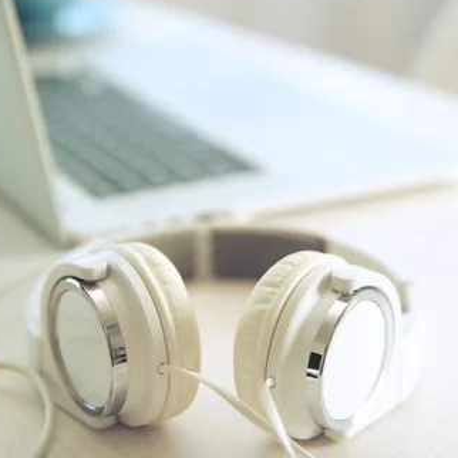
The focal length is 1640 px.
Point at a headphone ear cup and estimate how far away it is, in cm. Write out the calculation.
Pixel: (169, 322)
Edge pixels: (148, 245), (191, 403)
Span in the image = √((191 − 148)² + (403 − 245)²) = 164 px
Physical span ≈ 6.7 cm
Depth = focal length × physical span ÷ span in the image = 1640 × 6.7 ÷ 164 = 67.0 cm
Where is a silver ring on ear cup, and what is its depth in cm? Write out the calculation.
Pixel: (326, 350)
Edge pixels: (317, 423), (369, 288)
Span in the image = √((369 − 317)² + (423 − 288)²) = 145 px
Physical span ≈ 5.8 cm
Depth = focal length × physical span ÷ span in the image = 1640 × 5.8 ÷ 145 = 65.6 cm
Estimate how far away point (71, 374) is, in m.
0.694
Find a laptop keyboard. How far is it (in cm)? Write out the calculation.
Pixel: (124, 140)
Edge pixels: (41, 105), (252, 168)
Span in the image = √((252 − 41)² + (168 − 105)²) = 220 px
Physical span ≈ 13.5 cm
Depth = focal length × physical span ÷ span in the image = 1640 × 13.5 ÷ 220 = 100.6 cm
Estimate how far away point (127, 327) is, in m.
0.666
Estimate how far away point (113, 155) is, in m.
0.982
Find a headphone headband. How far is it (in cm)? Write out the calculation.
Pixel: (241, 256)
Edge pixels: (36, 282), (411, 282)
Span in the image = 411 − 36 = 375 px
Physical span ≈ 18.8 cm
Depth = focal length × physical span ÷ span in the image = 1640 × 18.8 ÷ 375 = 82.2 cm
